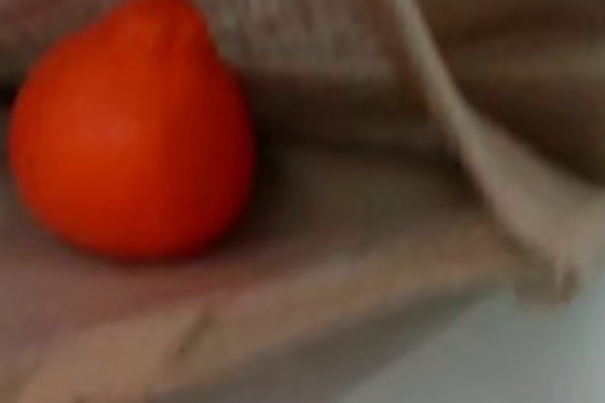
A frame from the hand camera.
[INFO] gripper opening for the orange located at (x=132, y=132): 75 millimeters
